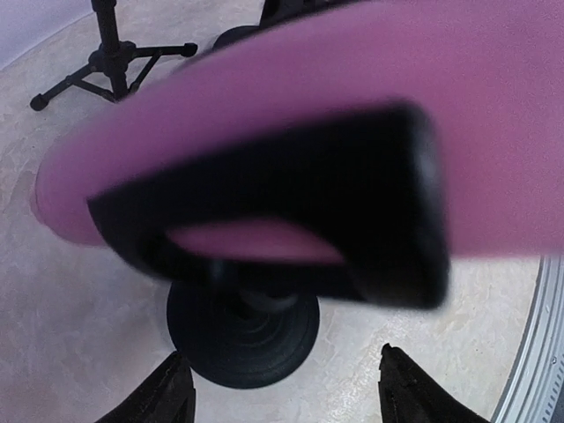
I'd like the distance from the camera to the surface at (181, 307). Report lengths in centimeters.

Depth: 21.0 cm.

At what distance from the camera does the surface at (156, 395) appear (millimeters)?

Around 66 mm.

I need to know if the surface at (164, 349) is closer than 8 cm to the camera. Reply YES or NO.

NO

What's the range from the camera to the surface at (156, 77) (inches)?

Maybe 11.5 in.

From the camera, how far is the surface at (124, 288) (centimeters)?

Somewhere near 21.1 cm.

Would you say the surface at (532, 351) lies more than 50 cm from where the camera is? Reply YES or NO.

NO

